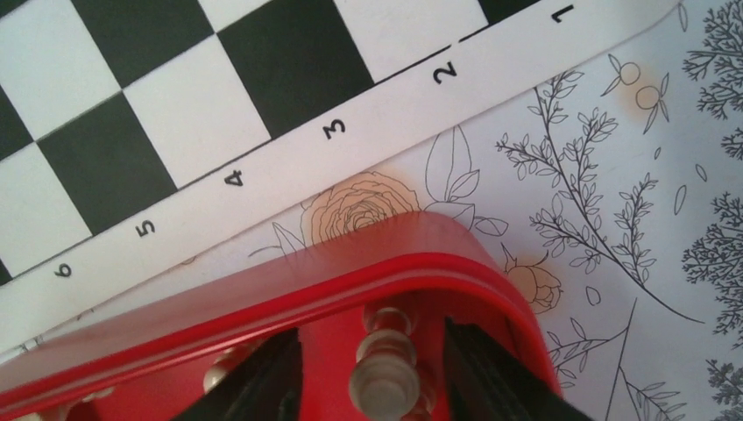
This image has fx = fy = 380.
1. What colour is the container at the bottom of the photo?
Red.
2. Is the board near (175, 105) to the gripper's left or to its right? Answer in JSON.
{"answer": "left"}
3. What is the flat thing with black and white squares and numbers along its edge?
It looks like a checkered game board, such as a chessboard.
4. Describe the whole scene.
A checkered board with numbers along its border lies on a surface printed with line drawings of flowers and leafy branches. In front of it is a red container with some pale, rounded pieces inside. Two dark gripper fingers reach in from the bottom edge.
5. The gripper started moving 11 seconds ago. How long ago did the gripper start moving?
11 seconds ago.
